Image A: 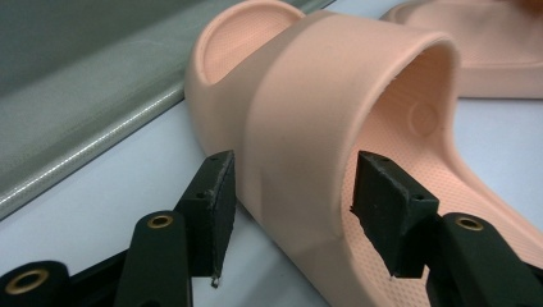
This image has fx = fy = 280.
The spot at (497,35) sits 19.8 cm from the camera.
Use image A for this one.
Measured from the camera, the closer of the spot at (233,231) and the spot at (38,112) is the spot at (233,231).
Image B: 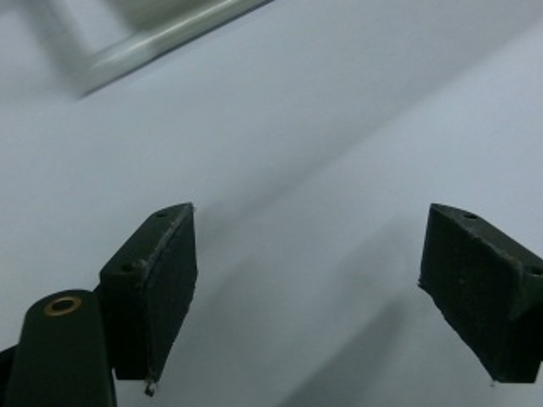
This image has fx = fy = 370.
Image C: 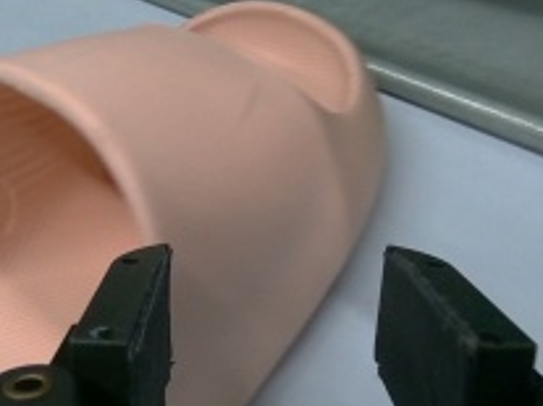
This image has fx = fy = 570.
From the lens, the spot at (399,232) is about 19.4 cm away.
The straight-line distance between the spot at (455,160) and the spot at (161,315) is 15.6 cm.
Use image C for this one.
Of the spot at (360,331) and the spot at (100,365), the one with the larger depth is the spot at (360,331).
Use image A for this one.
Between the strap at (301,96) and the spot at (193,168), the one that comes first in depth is the strap at (301,96).
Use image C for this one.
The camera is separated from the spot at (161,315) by 8.5 cm.
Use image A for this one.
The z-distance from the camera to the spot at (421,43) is 8.4 cm.
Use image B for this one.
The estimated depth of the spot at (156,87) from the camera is 15.7 cm.
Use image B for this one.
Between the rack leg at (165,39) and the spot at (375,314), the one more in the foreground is the spot at (375,314).
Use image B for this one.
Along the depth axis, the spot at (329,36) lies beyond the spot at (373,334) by 5.7 cm.
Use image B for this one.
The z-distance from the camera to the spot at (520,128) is 14.3 cm.
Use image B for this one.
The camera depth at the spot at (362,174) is 13.5 cm.
